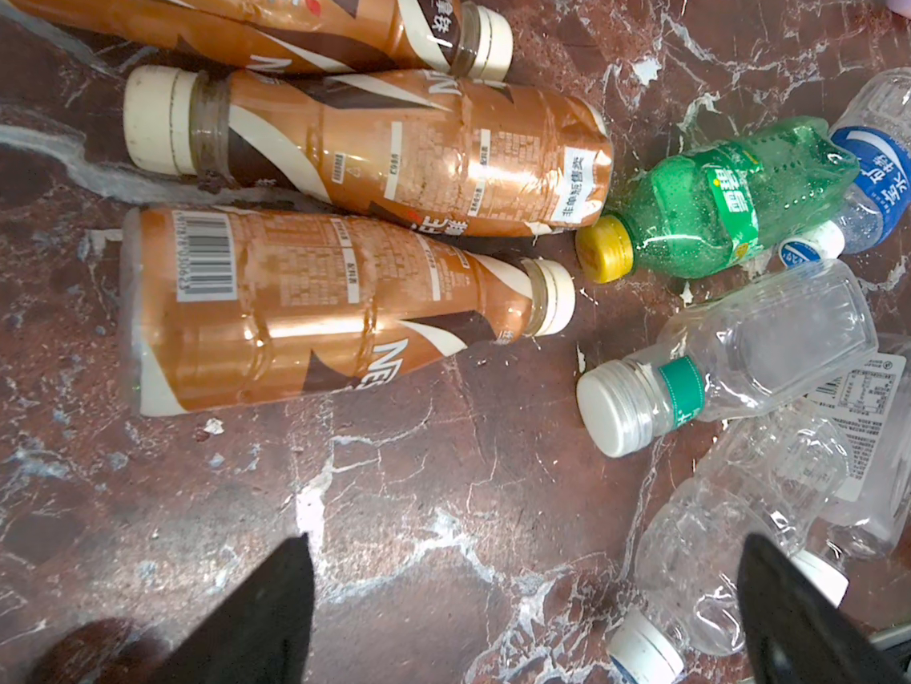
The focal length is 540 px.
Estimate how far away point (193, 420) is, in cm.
19.6
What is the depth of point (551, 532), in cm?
27.0
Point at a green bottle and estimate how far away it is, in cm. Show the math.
Location: (722, 201)
Endpoints: (694, 152), (739, 261)
Span in the image = √((739 - 694)² + (261 - 152)²) = 118 px
Actual span ≈ 5.5 cm
Depth = focal length · actual span / span in the image = 540 · 5.5 / 118 = 25.2 cm
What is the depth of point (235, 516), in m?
0.201
